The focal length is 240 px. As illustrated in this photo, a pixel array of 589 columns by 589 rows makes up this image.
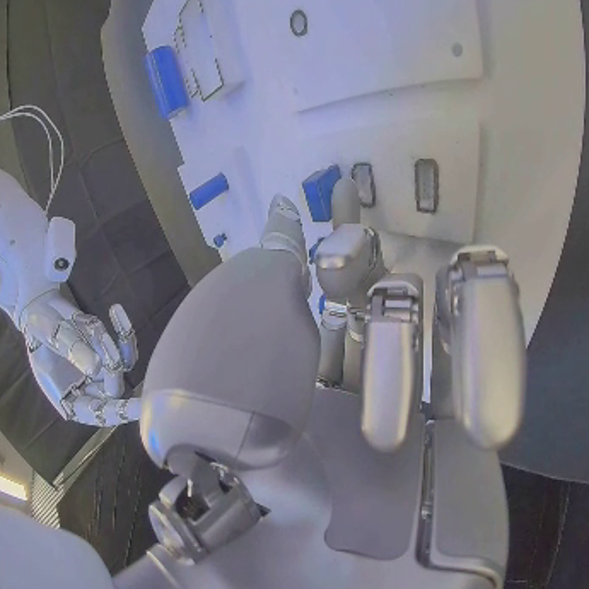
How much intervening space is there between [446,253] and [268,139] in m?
0.14

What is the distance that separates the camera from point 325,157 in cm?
13.7

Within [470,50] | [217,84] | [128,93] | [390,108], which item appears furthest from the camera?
[128,93]

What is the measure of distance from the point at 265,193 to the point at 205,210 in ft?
0.39

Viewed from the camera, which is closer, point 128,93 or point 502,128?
point 502,128

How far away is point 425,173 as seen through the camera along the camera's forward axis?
0.322ft

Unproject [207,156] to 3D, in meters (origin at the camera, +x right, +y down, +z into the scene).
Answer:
(-0.099, -0.121, 0.229)

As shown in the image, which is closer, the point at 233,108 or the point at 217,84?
the point at 217,84

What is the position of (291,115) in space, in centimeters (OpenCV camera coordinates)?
(-0.3, -9.7, 13.8)

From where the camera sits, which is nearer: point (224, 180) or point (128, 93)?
point (224, 180)

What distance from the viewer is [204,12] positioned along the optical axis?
10.9 centimetres

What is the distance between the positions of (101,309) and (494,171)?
52.35 inches

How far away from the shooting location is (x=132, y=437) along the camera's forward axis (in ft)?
3.02

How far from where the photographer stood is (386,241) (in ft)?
0.48

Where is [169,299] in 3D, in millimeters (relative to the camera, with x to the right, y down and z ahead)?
(-730, 40, 1264)

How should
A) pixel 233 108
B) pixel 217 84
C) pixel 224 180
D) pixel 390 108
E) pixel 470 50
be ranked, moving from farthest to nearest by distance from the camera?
1. pixel 224 180
2. pixel 233 108
3. pixel 217 84
4. pixel 390 108
5. pixel 470 50

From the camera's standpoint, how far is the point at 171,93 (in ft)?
0.61

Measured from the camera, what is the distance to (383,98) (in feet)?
0.31

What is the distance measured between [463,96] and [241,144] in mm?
174

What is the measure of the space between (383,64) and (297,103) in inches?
2.32

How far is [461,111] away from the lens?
75 mm

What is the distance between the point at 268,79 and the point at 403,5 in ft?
0.33

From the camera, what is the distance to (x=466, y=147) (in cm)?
7.8
